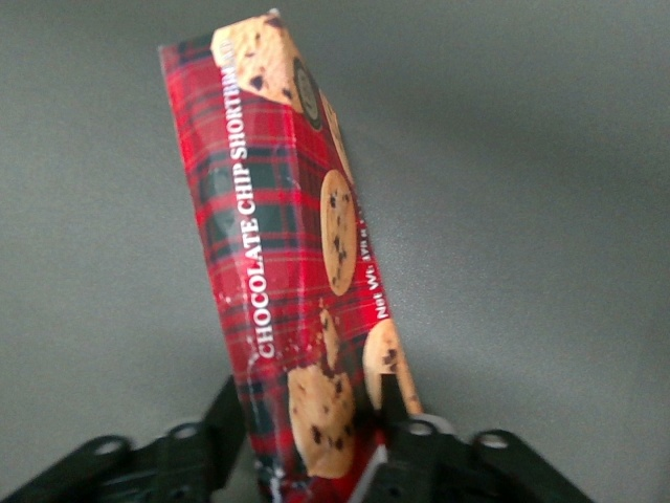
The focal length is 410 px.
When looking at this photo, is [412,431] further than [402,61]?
No

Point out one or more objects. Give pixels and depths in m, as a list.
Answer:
- red cookie box (284, 253): 0.113 m

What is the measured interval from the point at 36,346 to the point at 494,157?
0.245m

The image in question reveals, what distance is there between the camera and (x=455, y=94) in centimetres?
20.8

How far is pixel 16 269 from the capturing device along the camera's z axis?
0.671 feet

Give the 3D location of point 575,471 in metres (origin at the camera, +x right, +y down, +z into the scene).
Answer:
(0.106, 0.095, 0.180)

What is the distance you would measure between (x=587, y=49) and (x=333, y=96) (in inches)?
5.25

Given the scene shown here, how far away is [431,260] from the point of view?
0.643ft

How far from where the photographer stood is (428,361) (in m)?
0.189

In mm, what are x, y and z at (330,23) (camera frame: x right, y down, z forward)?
(-4, -125, 216)

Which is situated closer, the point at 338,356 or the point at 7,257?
the point at 338,356

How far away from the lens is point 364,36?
215mm

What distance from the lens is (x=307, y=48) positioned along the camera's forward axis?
214 millimetres

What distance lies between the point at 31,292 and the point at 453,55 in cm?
24.7

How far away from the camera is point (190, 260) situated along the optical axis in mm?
202

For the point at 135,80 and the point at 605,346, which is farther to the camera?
the point at 135,80

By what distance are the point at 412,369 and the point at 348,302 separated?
62 mm

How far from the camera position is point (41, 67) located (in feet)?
0.723
